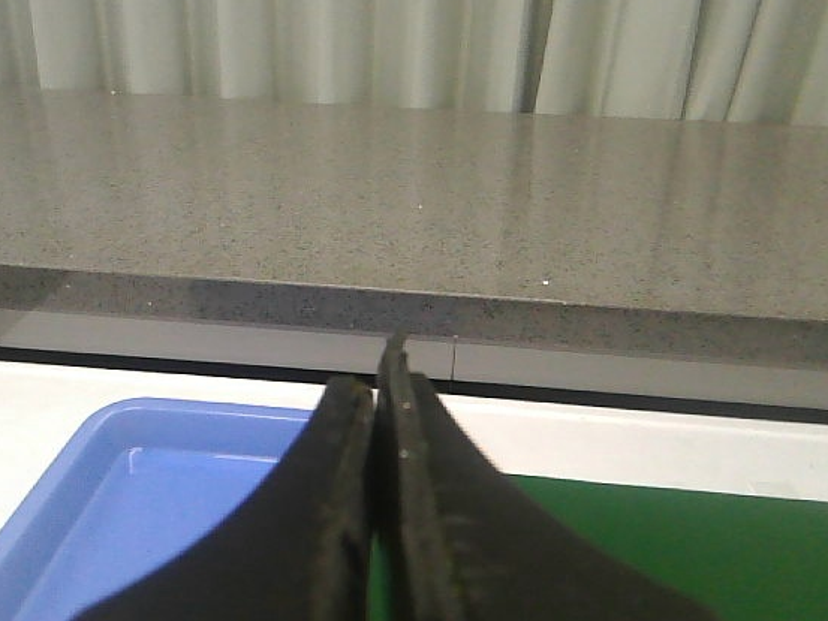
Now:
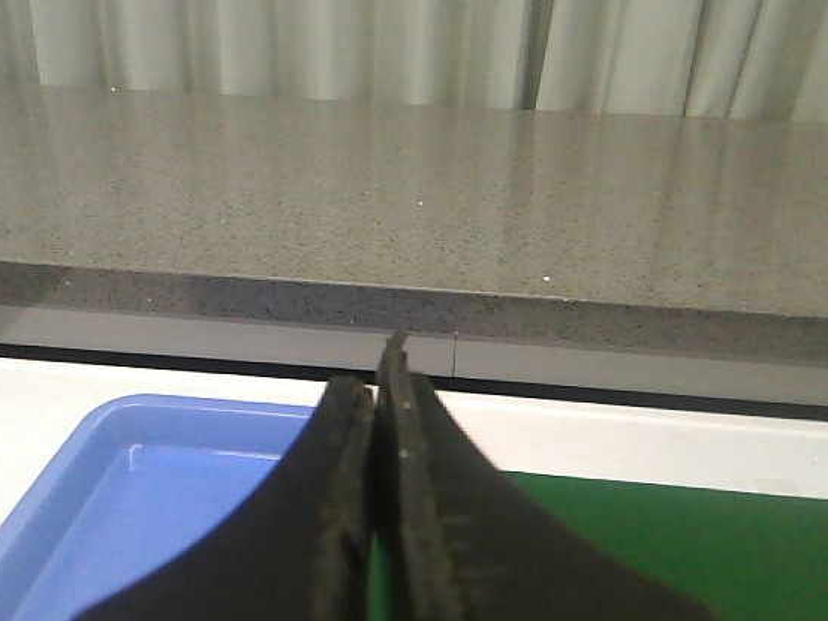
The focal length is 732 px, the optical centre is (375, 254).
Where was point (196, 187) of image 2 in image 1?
[196, 191]
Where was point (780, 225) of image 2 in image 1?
[779, 228]
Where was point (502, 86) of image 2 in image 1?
[501, 89]
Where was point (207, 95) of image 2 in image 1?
[207, 98]
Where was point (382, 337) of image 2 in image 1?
[381, 339]
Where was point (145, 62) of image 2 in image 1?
[145, 65]
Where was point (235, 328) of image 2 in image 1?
[235, 331]
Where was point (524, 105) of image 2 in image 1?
[523, 108]
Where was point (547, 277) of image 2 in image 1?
[546, 281]
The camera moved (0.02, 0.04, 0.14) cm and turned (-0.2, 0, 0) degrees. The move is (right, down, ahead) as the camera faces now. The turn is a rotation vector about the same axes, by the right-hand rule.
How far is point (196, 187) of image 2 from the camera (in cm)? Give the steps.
Same point in image 1: (196, 191)
Lens distortion: small
Corrected for the turn = (196, 191) rotated by (0.2, 0, 0) degrees = (196, 188)
Parallax in y = 188 - 187 = 1 px, too small to triangulate
Depth by eye ≈ 79.1 cm
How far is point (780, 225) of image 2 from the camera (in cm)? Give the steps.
Same point in image 1: (779, 228)
Lens distortion: small
Corrected for the turn = (779, 228) rotated by (0.2, 0, 0) degrees = (779, 225)
Parallax in x = 779 - 780 = -1 px, too small to triangulate
Depth by eye ≈ 71.3 cm
